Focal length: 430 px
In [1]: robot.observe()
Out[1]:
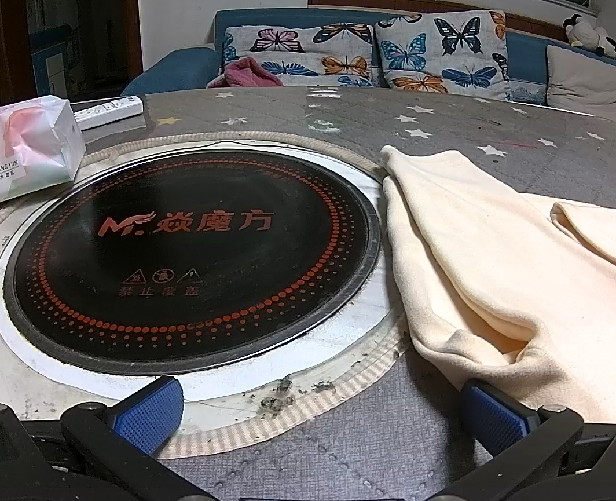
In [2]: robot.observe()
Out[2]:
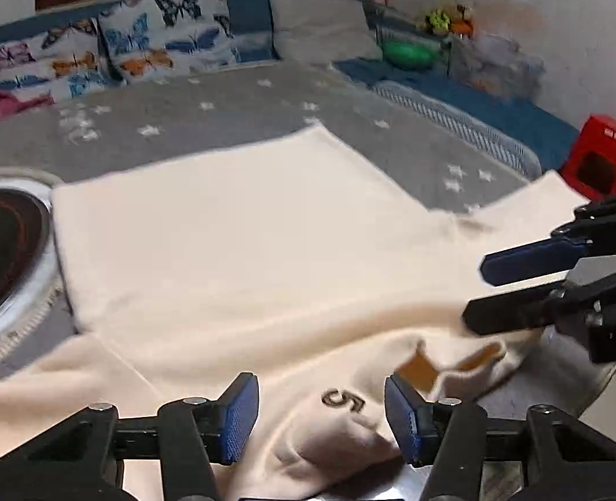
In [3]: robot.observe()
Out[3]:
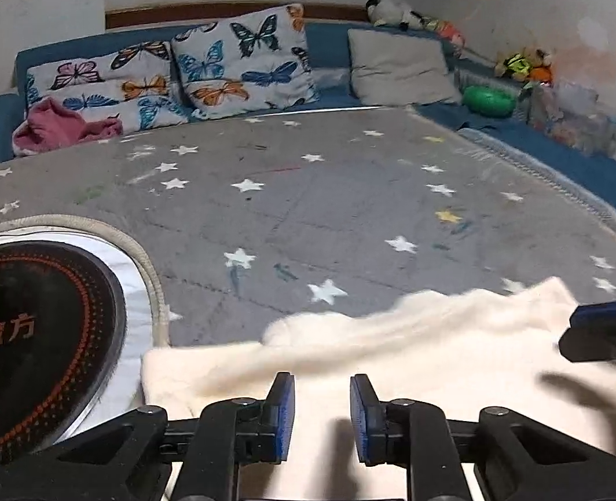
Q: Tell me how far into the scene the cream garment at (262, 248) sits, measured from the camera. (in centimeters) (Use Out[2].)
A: 29.2
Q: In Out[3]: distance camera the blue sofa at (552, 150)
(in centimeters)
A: 161.4
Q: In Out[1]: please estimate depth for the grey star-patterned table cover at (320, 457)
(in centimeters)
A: 13.1
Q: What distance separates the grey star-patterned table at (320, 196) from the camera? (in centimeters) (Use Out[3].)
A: 39.3
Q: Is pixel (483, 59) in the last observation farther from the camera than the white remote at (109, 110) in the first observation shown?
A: Yes.
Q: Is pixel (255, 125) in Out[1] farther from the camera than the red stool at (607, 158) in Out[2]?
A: No.
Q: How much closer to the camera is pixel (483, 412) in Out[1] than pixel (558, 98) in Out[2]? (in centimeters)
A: 167.6
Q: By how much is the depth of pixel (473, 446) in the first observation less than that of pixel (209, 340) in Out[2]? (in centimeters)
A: 8.4
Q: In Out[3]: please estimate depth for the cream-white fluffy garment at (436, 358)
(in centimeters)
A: 21.1
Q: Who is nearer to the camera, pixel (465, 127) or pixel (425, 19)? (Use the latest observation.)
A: pixel (465, 127)
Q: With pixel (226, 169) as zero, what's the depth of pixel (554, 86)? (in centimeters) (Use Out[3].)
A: 127.2
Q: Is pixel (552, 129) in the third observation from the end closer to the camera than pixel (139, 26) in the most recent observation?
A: Yes.
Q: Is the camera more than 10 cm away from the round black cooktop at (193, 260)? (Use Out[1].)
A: Yes.
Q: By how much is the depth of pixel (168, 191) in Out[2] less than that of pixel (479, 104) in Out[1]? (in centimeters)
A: 16.9
